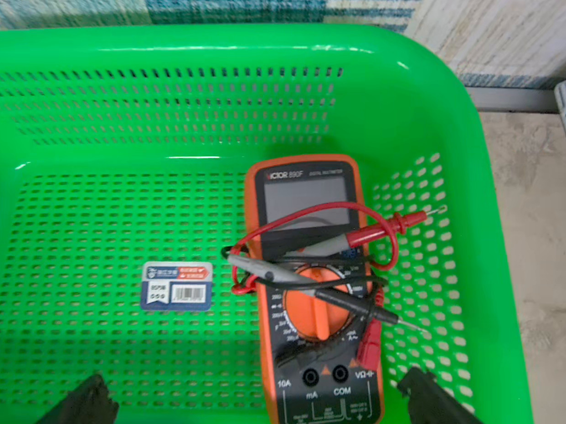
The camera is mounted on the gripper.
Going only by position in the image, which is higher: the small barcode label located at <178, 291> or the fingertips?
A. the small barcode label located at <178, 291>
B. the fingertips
A
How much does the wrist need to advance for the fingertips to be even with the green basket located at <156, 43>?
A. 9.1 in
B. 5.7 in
B
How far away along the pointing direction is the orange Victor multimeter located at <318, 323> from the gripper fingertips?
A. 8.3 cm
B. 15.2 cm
A
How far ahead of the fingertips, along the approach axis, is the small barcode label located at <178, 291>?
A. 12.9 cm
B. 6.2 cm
A
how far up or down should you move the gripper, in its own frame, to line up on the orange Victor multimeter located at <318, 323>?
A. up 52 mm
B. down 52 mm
B
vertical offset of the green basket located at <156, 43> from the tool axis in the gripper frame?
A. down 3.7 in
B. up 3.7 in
B
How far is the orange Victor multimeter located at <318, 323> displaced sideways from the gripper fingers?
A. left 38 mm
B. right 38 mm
B
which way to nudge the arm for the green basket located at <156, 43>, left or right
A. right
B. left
B
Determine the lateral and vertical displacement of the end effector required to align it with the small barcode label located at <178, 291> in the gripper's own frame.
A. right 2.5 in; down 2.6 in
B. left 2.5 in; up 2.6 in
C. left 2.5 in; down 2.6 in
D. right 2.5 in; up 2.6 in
C
